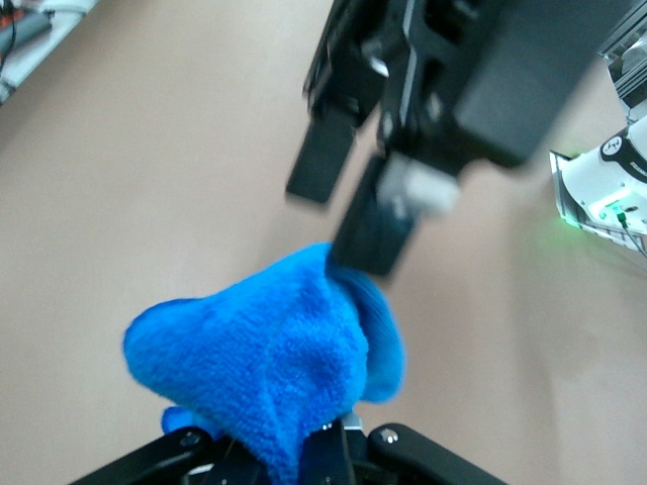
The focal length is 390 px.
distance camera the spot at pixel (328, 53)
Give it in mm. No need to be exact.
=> 208
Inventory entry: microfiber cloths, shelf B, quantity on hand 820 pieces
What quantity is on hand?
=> 820 pieces
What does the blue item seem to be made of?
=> Soft, fuzzy fabric
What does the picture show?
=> A bright blue cloth is held in a black gripper at the bottom, with another black gripper just above it and a plain beige surface behind.
